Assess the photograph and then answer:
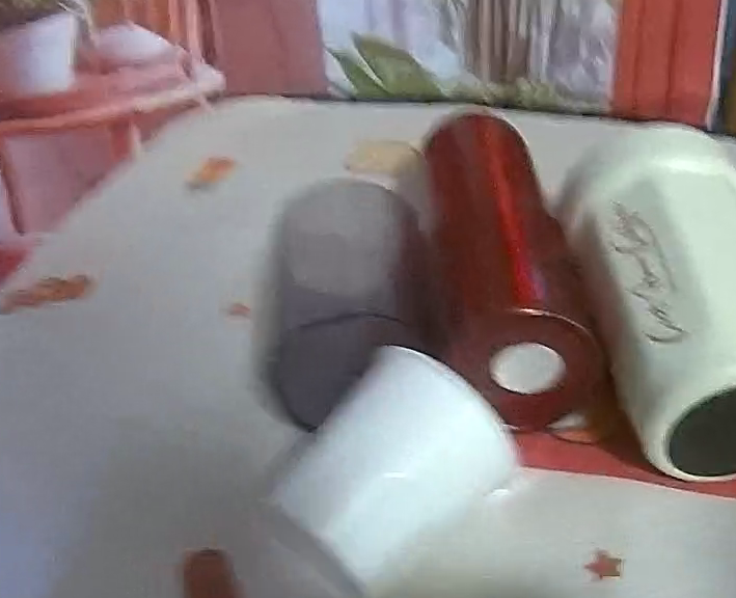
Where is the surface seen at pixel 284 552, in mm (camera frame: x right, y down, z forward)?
(-32, 91, 272)

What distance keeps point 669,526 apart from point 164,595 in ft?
0.62

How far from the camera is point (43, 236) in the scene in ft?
3.05

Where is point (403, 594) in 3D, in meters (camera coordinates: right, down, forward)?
(0.011, 0.100, 0.253)

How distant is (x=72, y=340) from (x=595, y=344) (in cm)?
26.7

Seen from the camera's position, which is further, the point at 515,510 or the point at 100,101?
the point at 100,101

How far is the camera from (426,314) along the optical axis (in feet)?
0.98

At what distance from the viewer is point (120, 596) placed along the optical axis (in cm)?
26.5

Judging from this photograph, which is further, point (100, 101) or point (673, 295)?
point (100, 101)

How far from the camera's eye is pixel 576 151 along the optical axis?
496 mm

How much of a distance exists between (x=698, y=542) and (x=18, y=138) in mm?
846

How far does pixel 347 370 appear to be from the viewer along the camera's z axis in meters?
0.28

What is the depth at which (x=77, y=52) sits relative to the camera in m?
0.77

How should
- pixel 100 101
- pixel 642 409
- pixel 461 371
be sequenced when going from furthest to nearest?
1. pixel 100 101
2. pixel 461 371
3. pixel 642 409

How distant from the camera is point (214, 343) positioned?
1.224ft

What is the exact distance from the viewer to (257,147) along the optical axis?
0.54 metres

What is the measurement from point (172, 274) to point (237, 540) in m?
0.19

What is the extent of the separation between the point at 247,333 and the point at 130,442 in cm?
7.9

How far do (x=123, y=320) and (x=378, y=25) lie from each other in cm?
44.9

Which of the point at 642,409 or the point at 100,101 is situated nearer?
the point at 642,409

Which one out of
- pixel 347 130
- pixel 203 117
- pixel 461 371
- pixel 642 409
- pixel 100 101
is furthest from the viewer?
pixel 100 101

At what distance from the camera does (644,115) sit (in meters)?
0.73

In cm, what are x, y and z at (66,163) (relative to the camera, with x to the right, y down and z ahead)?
(-35.2, -17.0, 85.5)
